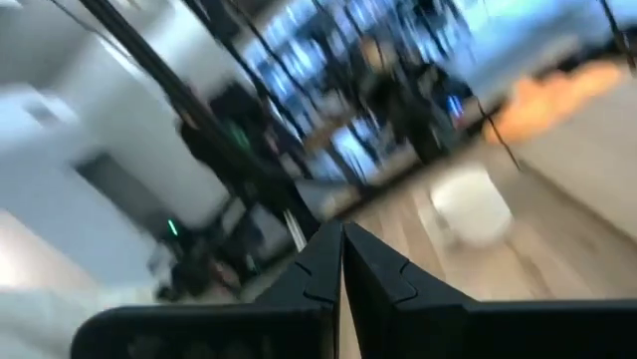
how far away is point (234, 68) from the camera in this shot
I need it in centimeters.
365.2 centimeters.
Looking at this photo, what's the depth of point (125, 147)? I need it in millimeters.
3535 millimeters.
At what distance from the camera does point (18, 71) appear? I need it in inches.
118.2 inches.
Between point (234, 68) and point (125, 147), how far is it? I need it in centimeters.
147.6 centimeters.
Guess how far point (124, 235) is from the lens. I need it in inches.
122.0 inches.
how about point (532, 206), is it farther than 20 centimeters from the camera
Yes.
